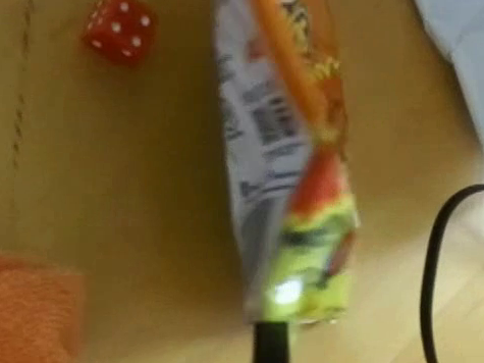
measured depth of the red die: 218 millimetres
the red die span across: 19 millimetres
